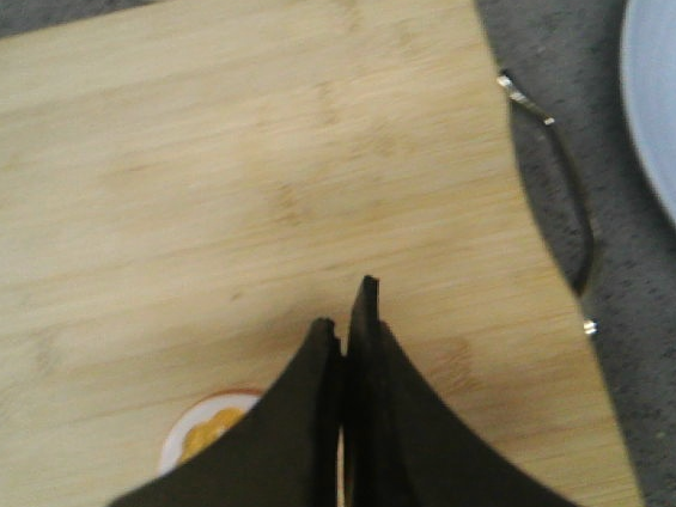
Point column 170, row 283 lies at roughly 23 centimeters from the camera.
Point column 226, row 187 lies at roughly 23 centimeters from the camera.
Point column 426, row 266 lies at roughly 22 centimeters from the camera.
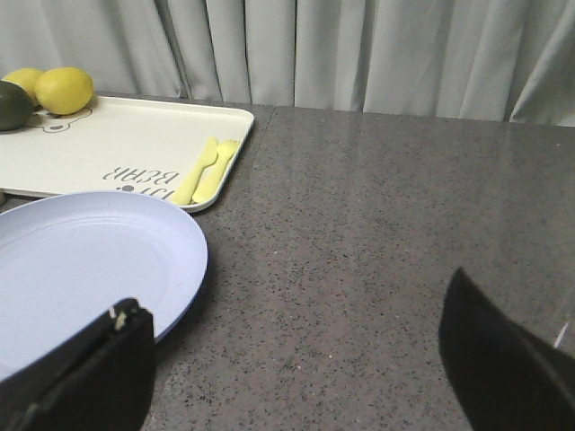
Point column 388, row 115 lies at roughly 70 centimeters from the camera.
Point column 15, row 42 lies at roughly 74 centimeters from the camera.
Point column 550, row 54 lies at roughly 63 centimeters from the camera.
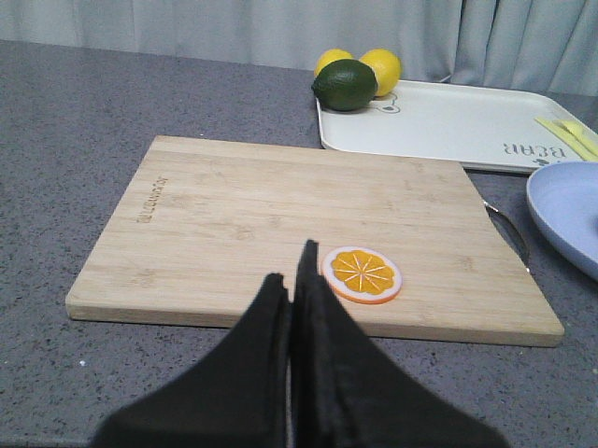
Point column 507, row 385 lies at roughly 29 centimeters from the camera.
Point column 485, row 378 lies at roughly 29 centimeters from the camera.
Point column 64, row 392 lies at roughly 26 centimeters from the camera.
